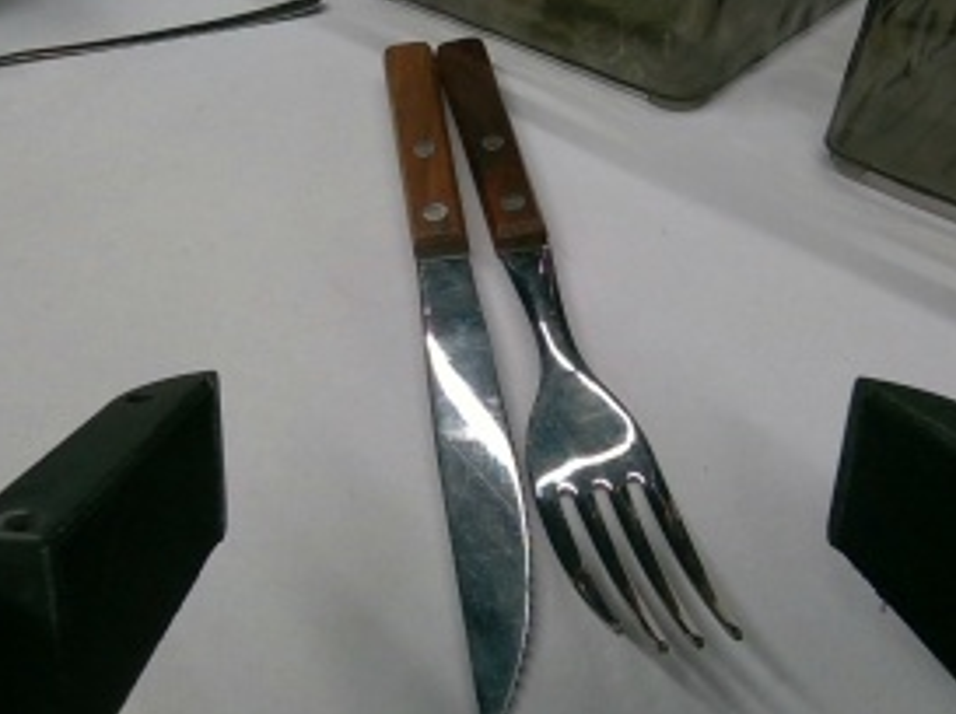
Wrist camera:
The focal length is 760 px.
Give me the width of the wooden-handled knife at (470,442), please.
1.4 cm

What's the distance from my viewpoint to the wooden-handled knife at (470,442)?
14.9 cm

